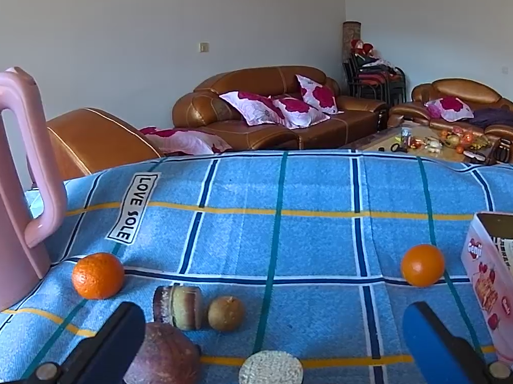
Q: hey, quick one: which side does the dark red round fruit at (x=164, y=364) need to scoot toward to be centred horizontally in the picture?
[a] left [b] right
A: b
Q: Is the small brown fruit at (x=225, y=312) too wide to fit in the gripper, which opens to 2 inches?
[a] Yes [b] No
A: b
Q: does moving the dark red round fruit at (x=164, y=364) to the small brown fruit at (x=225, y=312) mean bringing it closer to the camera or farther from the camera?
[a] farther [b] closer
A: a
